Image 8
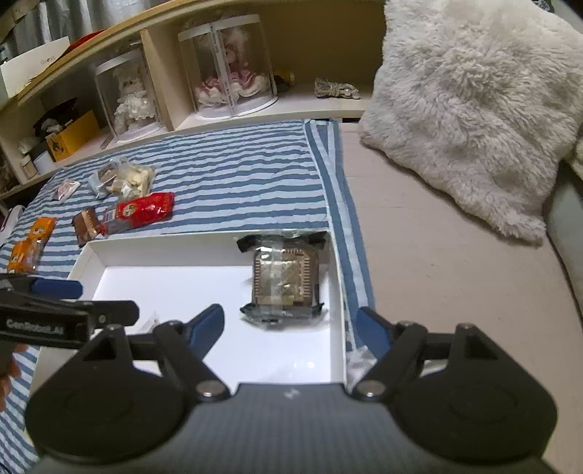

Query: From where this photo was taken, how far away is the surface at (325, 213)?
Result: 33.0 cm
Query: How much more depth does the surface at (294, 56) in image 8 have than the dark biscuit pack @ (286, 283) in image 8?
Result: 36.2 cm
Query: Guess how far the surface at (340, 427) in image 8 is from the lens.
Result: 4.5 cm
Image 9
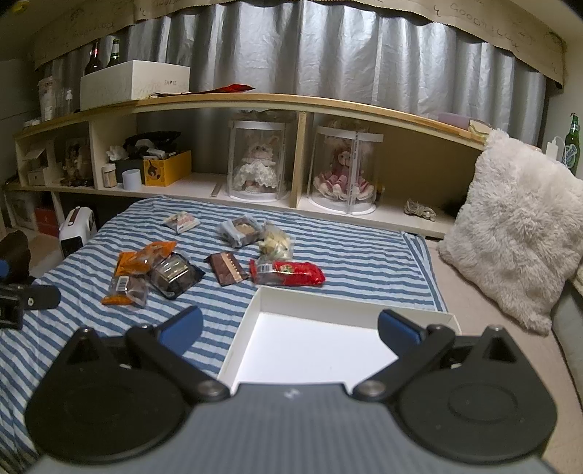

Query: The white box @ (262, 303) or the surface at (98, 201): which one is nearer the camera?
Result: the white box @ (262, 303)
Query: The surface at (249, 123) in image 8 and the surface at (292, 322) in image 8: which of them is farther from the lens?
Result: the surface at (249, 123) in image 8
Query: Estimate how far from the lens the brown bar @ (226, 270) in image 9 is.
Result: 47.7 cm
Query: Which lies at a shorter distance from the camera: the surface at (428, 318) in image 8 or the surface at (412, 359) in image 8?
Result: the surface at (412, 359) in image 8
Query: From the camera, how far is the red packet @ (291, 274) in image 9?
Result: 47.0 cm
